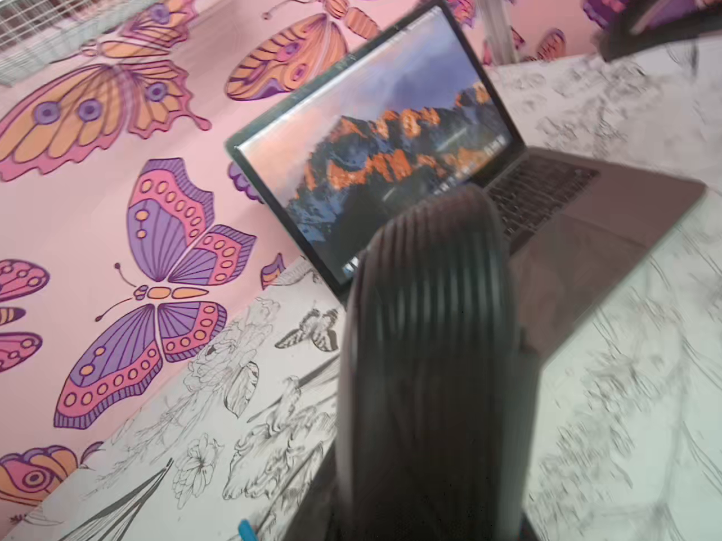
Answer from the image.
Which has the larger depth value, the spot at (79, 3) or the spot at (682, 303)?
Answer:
spot at (79, 3)
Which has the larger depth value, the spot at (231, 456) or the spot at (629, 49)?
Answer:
spot at (231, 456)
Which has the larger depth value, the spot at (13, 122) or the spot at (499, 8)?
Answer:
spot at (499, 8)
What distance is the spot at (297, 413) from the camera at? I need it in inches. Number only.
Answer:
15.2
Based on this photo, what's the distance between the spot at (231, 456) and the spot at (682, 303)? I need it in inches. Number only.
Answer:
16.0
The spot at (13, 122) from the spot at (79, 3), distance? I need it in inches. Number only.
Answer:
5.2
